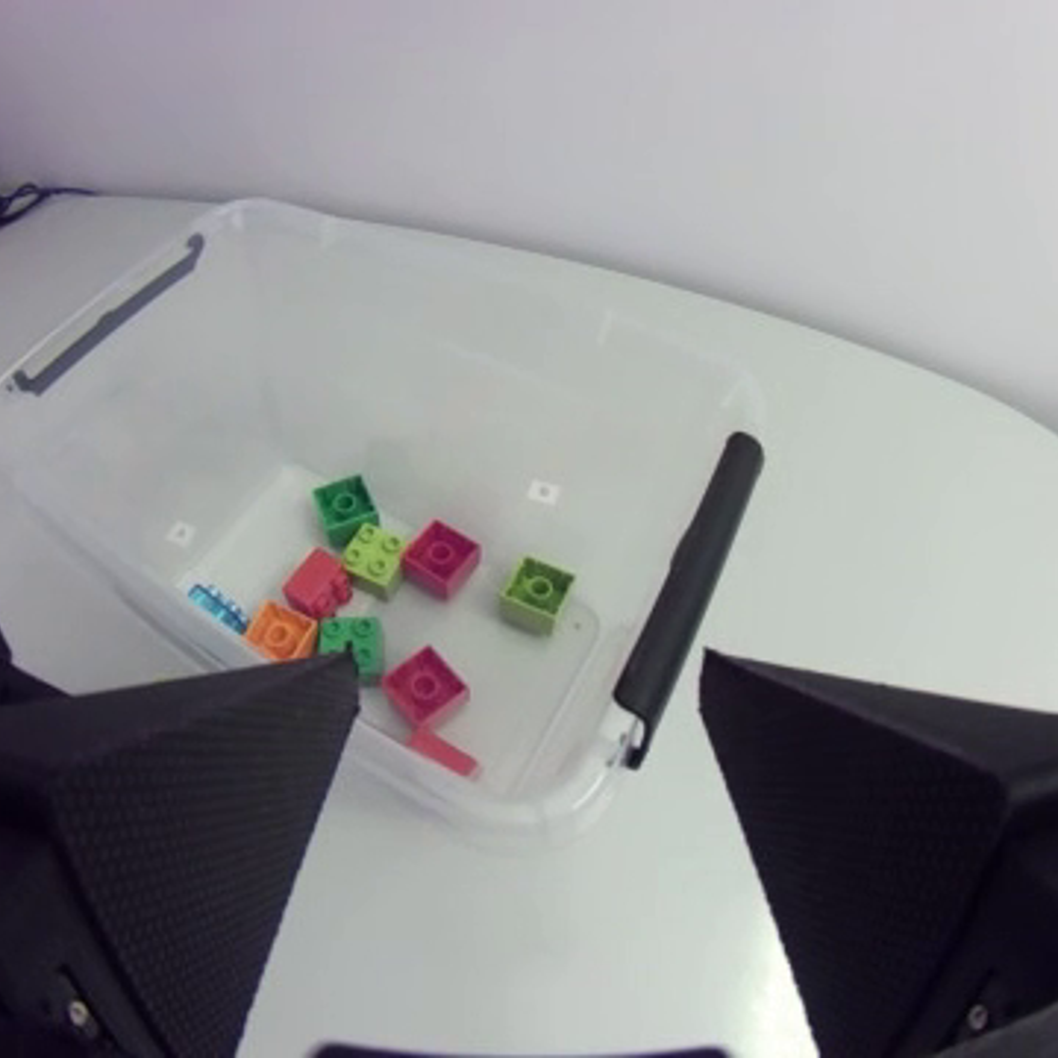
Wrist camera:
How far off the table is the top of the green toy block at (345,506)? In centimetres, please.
approximately 2.6 cm
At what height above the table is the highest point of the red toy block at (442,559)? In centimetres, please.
approximately 2.6 cm
